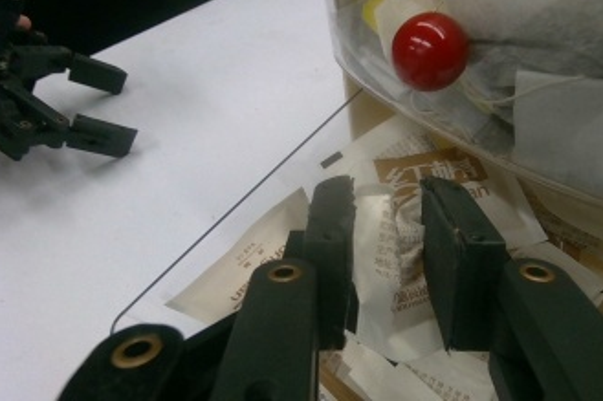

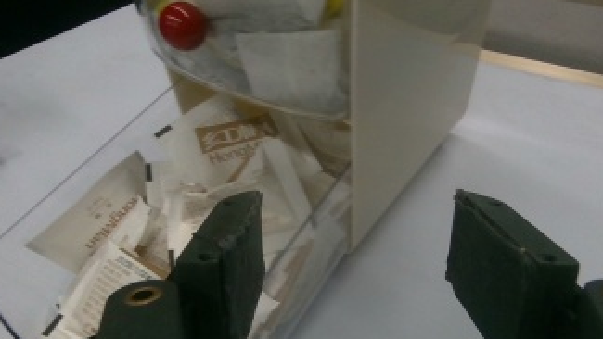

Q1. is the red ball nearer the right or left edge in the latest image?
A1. left

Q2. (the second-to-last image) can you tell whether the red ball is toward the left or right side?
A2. right

